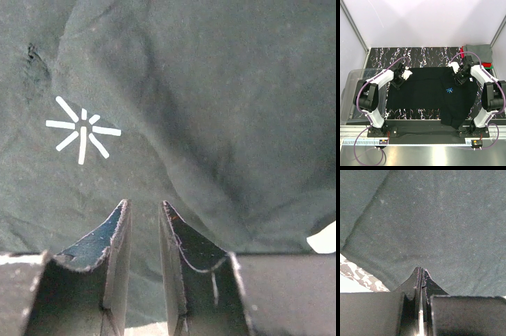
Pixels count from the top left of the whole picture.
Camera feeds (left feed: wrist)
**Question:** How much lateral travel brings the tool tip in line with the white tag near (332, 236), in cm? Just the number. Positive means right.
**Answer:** 14

